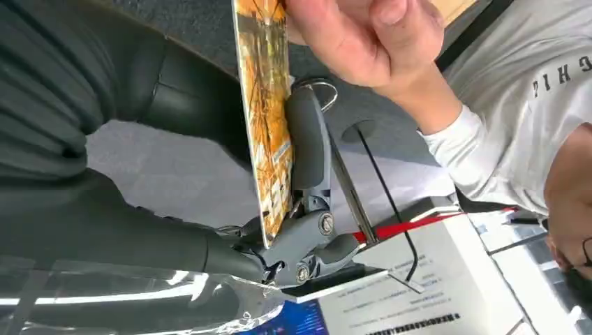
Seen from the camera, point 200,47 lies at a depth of 127.6cm.
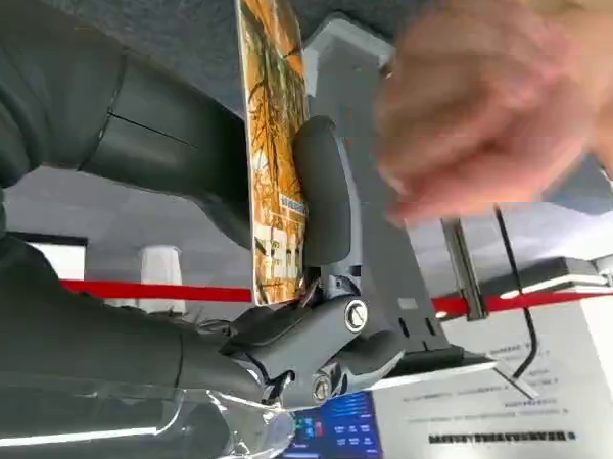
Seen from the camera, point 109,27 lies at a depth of 124.9cm.
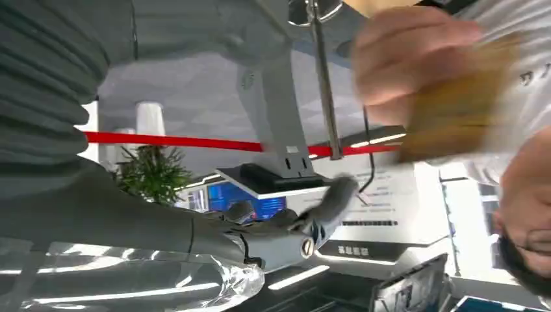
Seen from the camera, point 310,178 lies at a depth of 123.1cm.
